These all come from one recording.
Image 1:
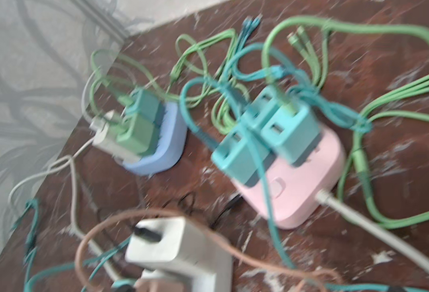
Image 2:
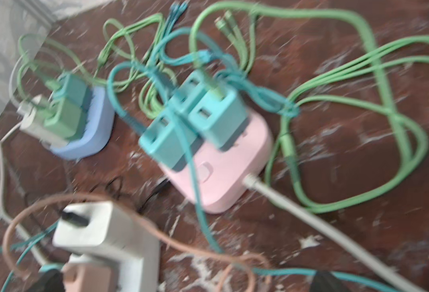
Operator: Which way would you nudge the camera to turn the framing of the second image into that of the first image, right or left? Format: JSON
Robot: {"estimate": "left"}
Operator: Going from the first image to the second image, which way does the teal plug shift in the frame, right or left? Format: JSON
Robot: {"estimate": "left"}
